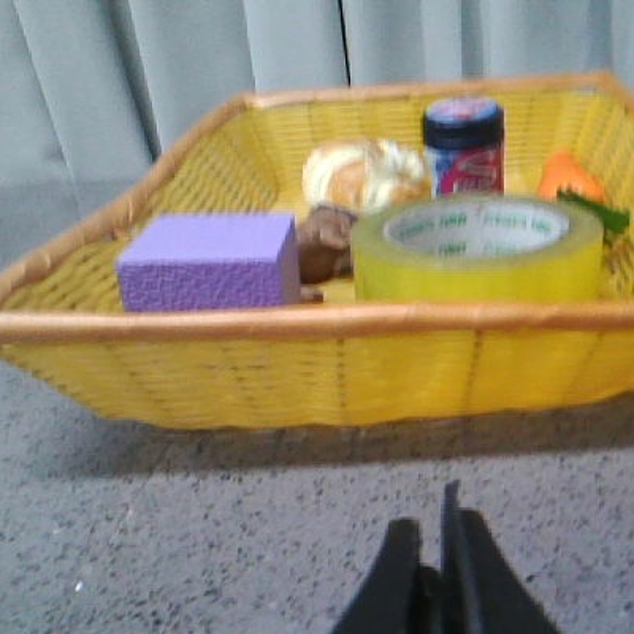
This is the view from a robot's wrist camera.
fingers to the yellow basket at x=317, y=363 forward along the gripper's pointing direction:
152mm
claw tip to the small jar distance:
355mm
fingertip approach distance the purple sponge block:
190mm
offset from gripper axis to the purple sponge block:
Left by 92mm and up by 3mm
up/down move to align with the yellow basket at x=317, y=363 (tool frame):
Down by 24mm
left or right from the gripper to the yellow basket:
Left
